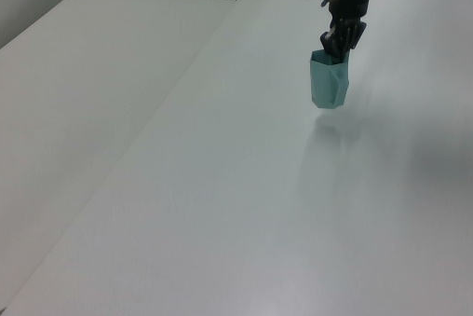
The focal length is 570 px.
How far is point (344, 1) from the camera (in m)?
1.071
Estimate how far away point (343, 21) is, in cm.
109.9
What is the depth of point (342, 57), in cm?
115.6
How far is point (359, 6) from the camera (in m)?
1.076
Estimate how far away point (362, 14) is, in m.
1.089
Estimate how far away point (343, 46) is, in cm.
113.4
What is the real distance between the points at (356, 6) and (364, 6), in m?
0.020
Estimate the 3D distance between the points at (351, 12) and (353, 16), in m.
0.009
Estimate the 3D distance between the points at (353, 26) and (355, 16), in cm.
4.7
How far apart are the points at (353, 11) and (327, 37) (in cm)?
6.8
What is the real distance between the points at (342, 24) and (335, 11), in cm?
2.9
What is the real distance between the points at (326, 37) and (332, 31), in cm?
1.8
